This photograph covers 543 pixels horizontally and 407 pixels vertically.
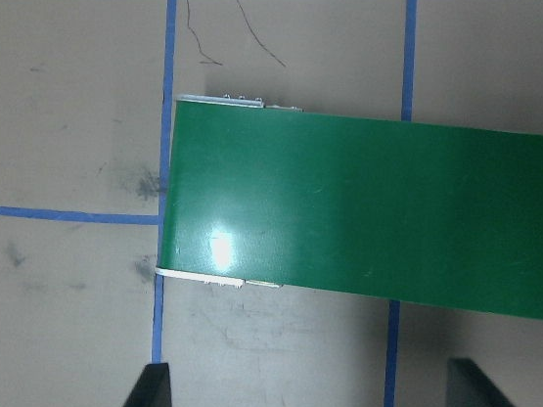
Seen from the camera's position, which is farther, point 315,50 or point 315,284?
point 315,50

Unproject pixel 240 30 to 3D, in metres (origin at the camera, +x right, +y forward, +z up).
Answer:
(-0.032, 0.462, 0.176)

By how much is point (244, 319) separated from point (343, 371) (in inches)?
4.45

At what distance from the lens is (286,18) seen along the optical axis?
17.95 inches

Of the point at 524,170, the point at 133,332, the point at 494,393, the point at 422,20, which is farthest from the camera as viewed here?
the point at 133,332

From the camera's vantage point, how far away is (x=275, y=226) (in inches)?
15.46

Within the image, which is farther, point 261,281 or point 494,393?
point 261,281

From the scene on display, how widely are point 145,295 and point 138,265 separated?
3.3cm

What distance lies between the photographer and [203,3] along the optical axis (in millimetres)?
465

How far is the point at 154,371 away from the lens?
138 mm

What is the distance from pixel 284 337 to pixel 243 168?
183 mm

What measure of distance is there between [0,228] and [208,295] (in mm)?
244

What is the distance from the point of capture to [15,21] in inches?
19.28

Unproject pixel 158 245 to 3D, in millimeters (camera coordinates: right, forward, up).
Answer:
(-119, 474, -44)

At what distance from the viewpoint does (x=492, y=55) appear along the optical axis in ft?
1.424

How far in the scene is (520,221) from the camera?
0.372 metres

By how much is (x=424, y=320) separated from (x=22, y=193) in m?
0.441

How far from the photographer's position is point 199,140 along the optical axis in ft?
1.308

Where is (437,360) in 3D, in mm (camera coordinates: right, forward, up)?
(164, 444, -155)

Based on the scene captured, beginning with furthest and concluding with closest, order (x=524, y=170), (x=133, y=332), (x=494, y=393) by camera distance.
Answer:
(x=133, y=332) → (x=524, y=170) → (x=494, y=393)

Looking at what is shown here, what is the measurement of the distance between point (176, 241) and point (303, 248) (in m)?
0.112

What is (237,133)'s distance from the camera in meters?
0.395

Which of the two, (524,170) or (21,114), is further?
(21,114)
